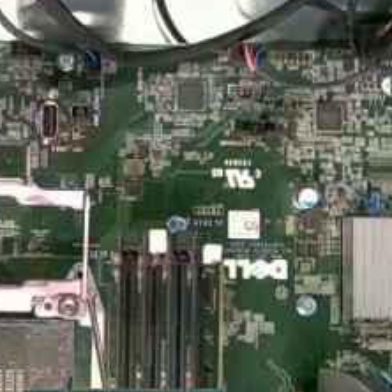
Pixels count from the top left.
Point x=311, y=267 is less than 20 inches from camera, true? yes
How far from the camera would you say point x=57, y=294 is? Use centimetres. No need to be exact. I'd estimate 27 centimetres.
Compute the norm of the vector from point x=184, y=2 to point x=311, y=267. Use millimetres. That's roughly 125 millimetres.
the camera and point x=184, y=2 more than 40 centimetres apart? no
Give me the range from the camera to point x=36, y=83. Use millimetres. 283 millimetres, roughly.
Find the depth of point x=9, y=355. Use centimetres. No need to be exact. Point x=9, y=355 sits about 27 centimetres away.
